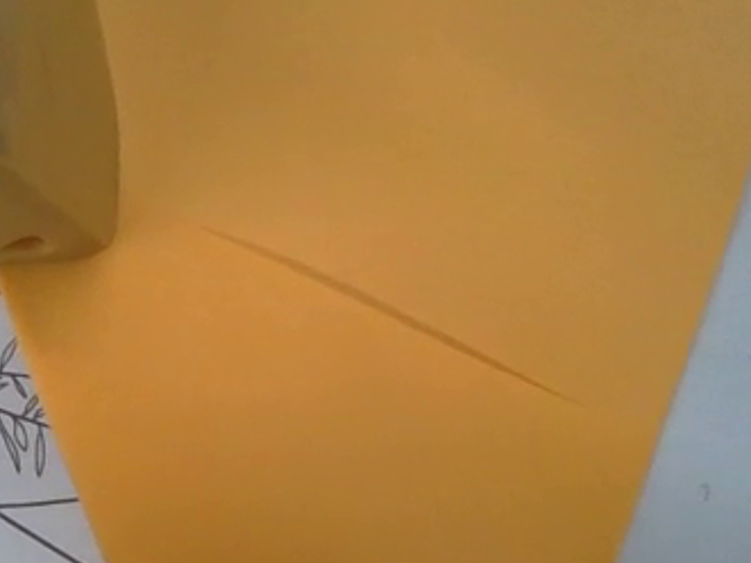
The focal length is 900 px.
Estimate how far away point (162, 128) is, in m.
0.118
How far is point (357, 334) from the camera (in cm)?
11.4
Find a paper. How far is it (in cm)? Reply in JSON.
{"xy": [441, 114], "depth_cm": 11.9}
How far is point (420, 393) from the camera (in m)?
0.113
